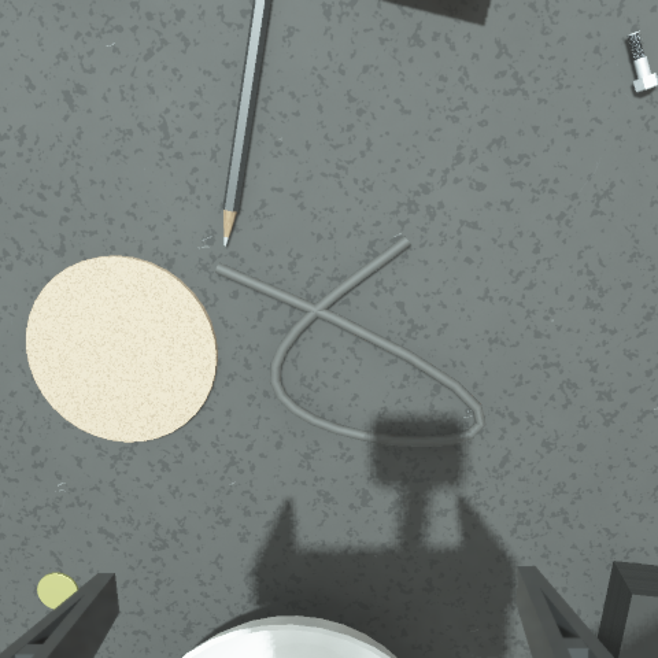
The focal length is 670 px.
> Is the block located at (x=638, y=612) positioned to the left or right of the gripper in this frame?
Easy: right.
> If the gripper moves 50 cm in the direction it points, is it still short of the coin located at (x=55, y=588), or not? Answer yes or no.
no
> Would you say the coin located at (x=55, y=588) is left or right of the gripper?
Looks like left.
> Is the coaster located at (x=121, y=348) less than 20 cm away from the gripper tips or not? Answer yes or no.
no
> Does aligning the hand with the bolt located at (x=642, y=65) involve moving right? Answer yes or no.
yes
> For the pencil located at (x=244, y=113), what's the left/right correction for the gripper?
Approximately 53 mm left.
